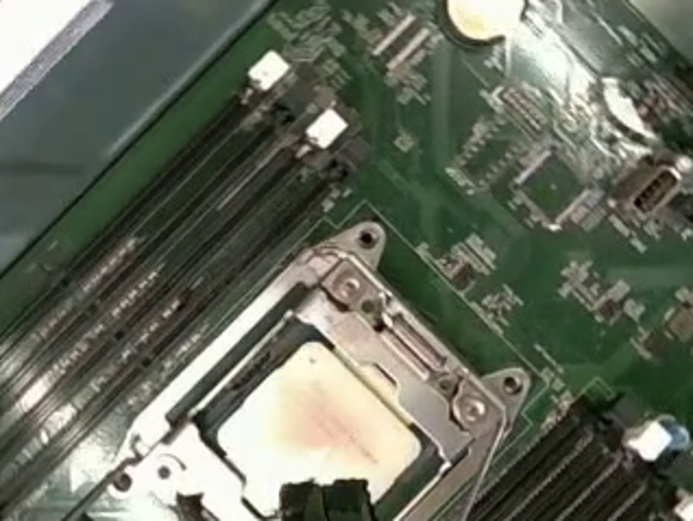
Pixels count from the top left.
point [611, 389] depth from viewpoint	246 millimetres
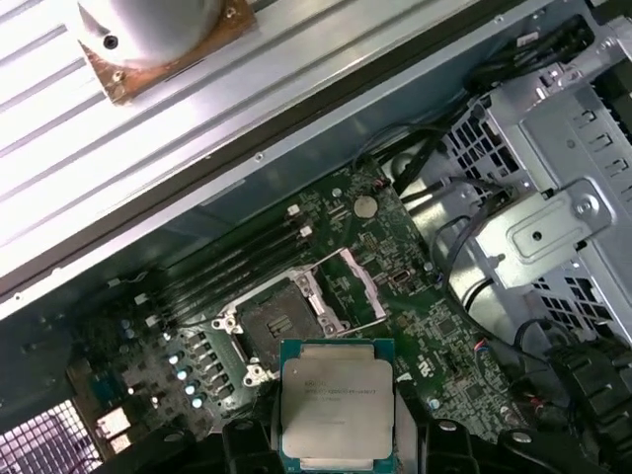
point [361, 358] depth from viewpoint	154 millimetres
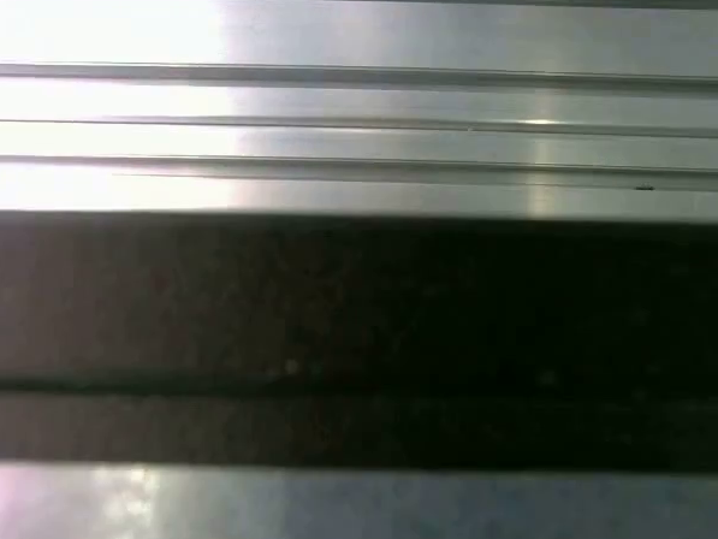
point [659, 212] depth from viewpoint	197 millimetres
